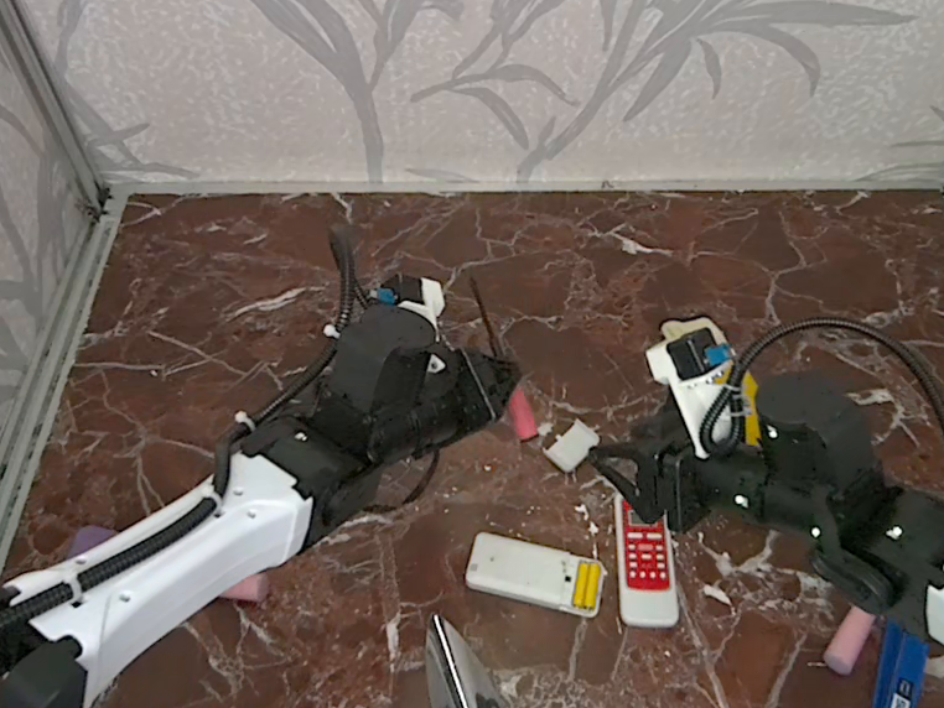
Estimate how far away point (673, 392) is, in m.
0.706
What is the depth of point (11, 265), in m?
1.108
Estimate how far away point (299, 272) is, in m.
1.164
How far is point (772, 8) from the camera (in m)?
1.083
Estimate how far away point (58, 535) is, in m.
0.933
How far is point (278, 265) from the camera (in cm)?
117.1
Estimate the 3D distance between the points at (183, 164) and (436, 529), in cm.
64.3
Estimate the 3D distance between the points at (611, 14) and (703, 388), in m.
0.557
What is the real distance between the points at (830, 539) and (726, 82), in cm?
70.0
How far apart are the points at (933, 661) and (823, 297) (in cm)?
44.1
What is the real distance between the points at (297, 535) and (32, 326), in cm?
72.8
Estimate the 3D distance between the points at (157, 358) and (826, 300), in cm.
81.9
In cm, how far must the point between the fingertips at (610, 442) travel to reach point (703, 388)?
12.1
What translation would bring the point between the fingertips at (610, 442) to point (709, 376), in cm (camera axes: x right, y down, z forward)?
6.3, -6.8, -9.5
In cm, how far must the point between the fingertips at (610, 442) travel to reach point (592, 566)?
18.4
